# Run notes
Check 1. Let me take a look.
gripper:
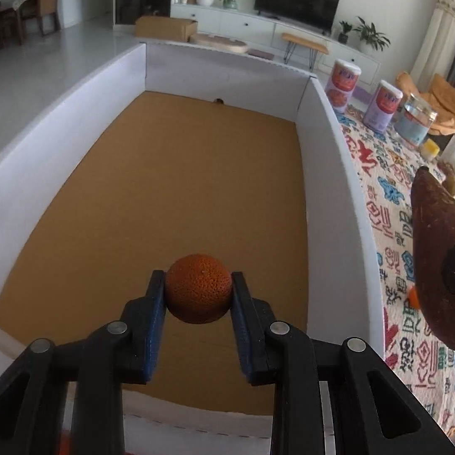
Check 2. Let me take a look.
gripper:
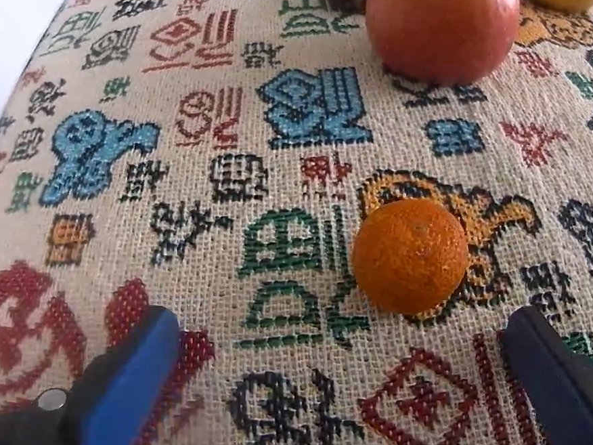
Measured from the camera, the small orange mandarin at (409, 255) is 10.3 cm away.
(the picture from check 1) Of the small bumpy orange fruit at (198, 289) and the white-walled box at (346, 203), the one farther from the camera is the white-walled box.
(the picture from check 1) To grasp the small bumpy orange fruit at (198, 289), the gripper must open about 2.8 cm.
